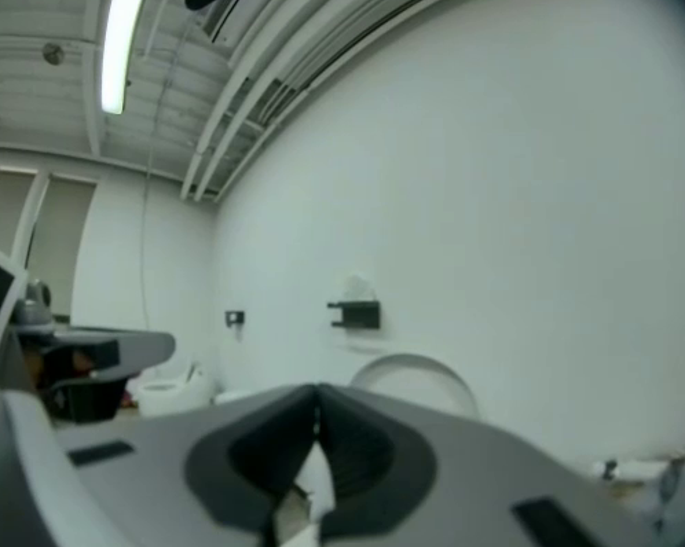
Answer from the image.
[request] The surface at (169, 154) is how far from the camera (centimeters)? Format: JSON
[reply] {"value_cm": 175.8}
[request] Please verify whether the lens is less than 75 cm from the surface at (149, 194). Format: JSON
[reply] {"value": false}
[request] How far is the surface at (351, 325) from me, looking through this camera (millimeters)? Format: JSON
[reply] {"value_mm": 675}
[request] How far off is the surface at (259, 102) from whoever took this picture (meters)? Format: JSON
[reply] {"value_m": 1.331}
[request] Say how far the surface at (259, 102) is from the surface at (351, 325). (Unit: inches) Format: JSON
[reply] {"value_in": 72.4}
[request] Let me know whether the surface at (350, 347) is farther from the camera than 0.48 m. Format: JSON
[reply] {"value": true}
